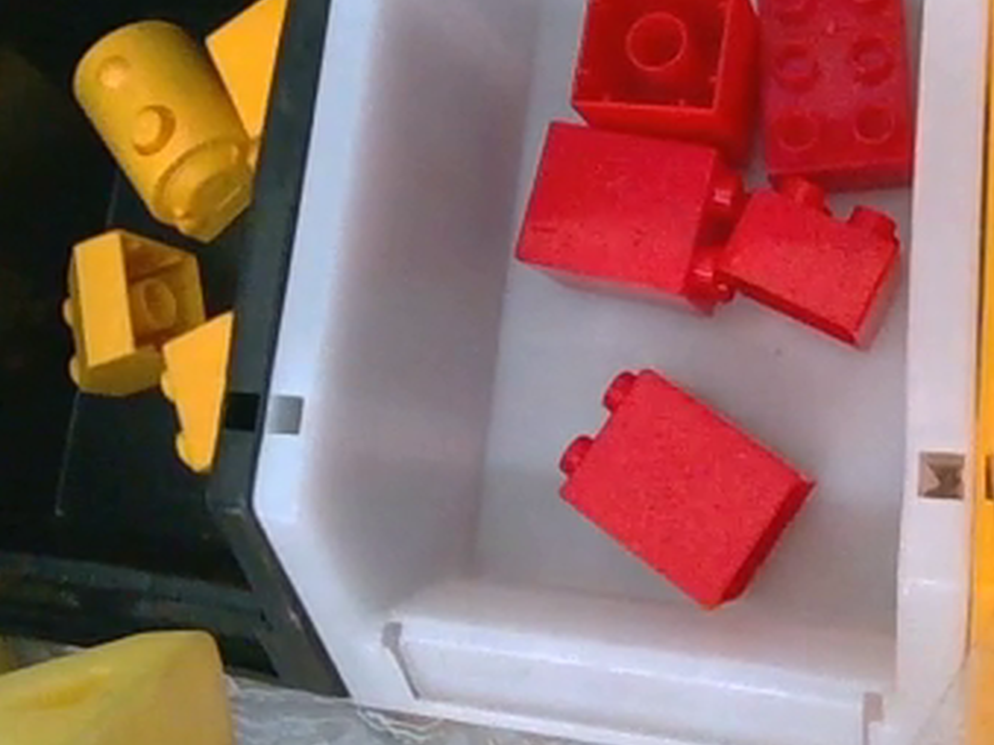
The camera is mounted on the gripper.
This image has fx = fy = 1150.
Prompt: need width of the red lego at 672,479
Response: 4.1 cm

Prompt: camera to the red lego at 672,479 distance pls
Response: 22.6 cm

